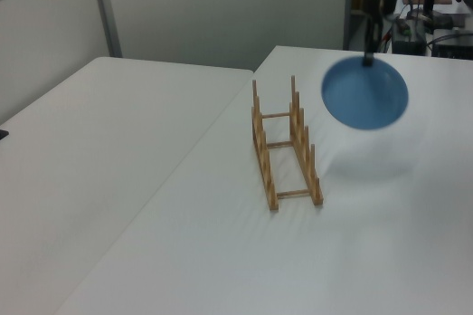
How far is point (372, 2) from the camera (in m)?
1.162
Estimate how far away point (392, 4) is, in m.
1.167
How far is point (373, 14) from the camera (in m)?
1.175
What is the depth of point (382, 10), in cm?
116.7
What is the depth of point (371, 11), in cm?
117.4
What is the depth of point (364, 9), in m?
1.186
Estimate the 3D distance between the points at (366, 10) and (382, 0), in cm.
3.8
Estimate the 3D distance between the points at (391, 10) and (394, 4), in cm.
1.3
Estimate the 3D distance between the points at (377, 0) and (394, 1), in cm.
4.0
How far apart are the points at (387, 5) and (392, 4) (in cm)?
1.3
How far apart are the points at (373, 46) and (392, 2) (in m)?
0.098
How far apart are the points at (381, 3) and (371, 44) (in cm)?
8.9
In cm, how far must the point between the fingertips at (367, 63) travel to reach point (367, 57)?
2.8
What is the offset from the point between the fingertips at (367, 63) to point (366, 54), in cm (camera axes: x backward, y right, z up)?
2.3, -0.7, 1.5
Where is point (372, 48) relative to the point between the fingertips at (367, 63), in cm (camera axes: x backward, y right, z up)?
5.8, -0.3, 2.0
